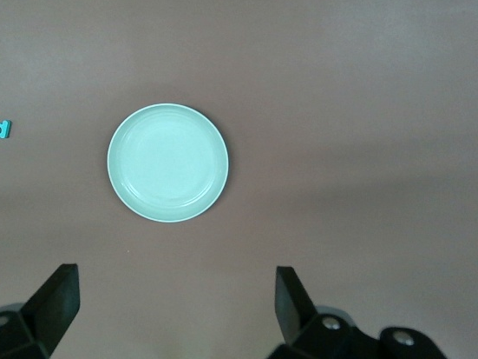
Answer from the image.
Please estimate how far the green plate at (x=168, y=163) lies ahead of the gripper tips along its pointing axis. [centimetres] approx. 40.8 centimetres
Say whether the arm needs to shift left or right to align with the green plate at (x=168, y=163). left
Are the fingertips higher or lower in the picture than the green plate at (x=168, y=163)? lower
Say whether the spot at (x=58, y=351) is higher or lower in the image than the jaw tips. lower
